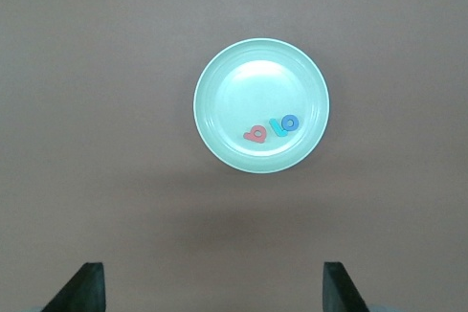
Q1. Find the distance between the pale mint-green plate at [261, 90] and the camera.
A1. around 55.7 cm

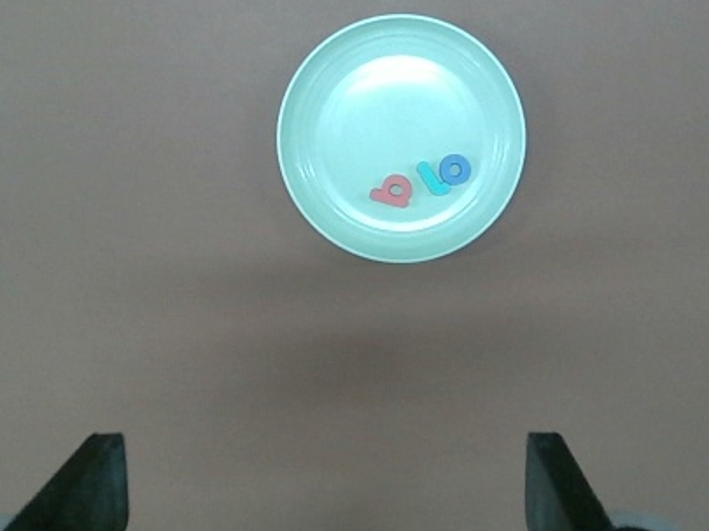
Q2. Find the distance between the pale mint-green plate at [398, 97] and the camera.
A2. around 55.4 cm

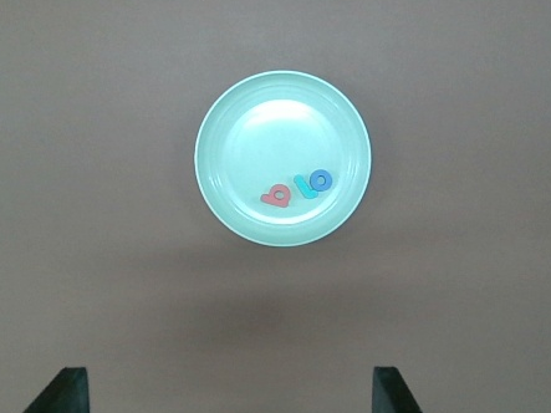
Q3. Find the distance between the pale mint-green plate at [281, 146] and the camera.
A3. around 55.8 cm

